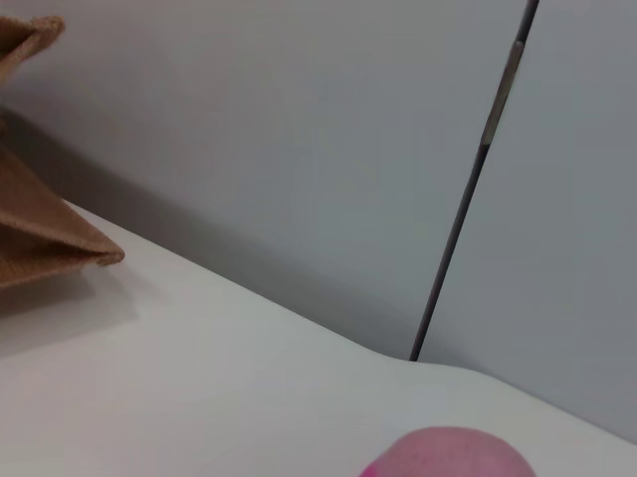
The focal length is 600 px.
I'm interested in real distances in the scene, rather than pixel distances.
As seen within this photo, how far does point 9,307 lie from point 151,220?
135 millimetres

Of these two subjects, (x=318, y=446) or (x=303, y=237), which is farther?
(x=303, y=237)

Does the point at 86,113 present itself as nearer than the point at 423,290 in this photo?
No

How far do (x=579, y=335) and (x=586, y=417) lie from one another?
4.5 centimetres

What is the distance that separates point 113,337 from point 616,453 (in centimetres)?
23.8

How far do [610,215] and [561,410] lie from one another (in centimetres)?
10.6

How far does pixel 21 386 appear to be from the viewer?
9.40 inches

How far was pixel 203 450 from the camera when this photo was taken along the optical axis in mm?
230

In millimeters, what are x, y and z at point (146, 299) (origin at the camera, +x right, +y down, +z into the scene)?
(-90, 30, 307)

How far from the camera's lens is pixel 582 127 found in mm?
251

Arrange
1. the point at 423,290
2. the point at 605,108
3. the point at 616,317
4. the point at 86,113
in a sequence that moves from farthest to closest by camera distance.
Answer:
the point at 86,113, the point at 423,290, the point at 616,317, the point at 605,108

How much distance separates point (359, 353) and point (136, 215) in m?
0.195

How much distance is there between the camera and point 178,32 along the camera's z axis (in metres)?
0.339

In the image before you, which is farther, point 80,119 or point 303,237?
point 80,119

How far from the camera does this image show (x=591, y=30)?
23.6cm

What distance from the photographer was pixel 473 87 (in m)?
0.267

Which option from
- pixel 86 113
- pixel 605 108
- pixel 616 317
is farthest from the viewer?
pixel 86 113

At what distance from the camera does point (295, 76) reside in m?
0.310

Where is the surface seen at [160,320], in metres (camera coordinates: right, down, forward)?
(-0.080, 0.039, 0.294)

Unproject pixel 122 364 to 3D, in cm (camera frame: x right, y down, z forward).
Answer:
(-8.7, 5.4, 26.1)

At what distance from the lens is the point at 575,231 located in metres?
0.269

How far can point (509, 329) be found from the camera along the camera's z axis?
30.3cm

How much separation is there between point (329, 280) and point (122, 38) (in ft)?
0.623
